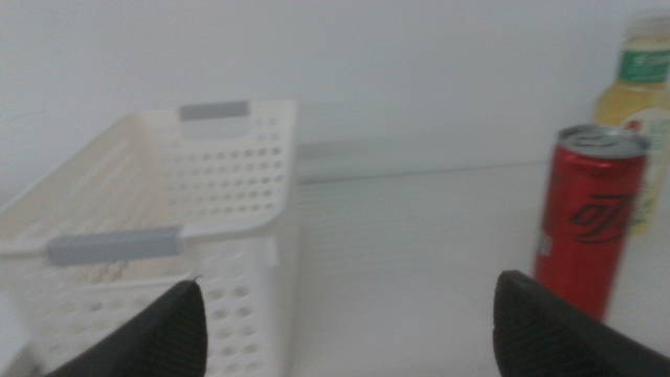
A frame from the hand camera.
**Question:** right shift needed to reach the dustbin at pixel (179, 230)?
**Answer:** No

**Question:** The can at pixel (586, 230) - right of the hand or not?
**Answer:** Yes

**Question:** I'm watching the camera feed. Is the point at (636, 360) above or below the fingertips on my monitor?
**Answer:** Below

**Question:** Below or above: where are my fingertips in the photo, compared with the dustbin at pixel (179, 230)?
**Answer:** Below

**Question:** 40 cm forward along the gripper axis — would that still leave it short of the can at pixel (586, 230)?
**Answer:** No

